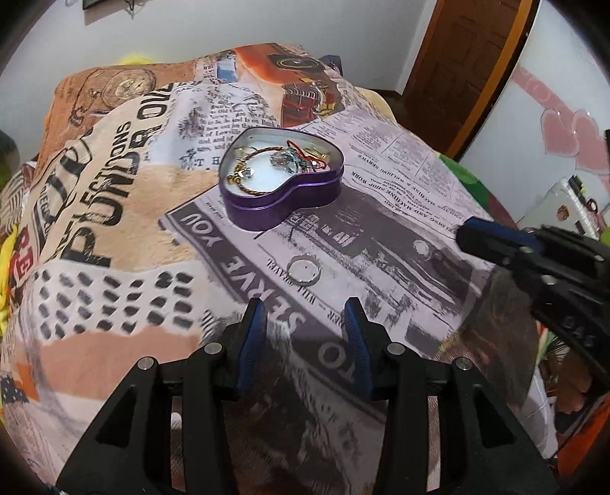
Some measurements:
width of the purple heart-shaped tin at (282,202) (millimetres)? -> 98 mm
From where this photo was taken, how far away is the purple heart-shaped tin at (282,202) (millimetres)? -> 160 mm
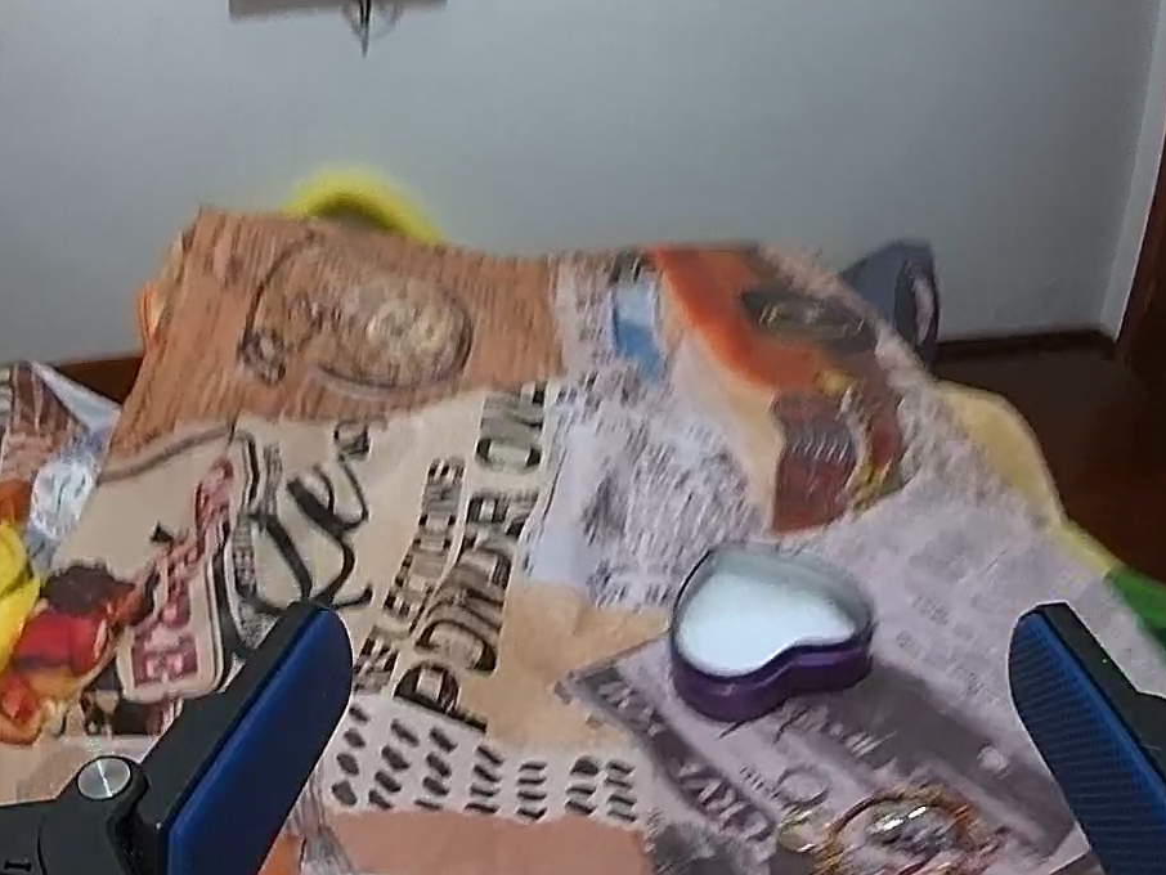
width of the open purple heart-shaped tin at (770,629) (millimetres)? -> 99 mm
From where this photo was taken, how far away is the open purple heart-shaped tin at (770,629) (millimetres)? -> 371 mm
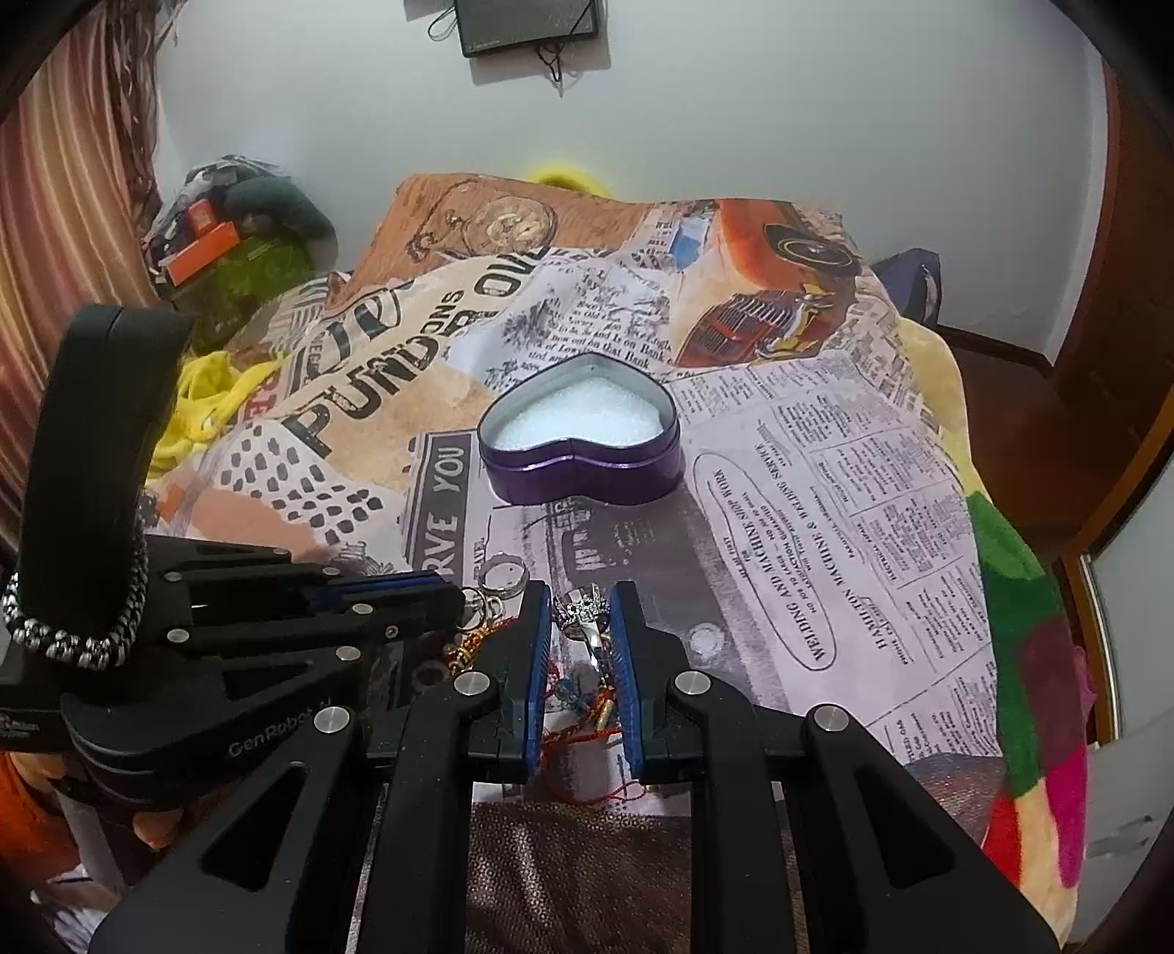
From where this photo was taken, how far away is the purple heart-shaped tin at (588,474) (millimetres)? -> 212 mm
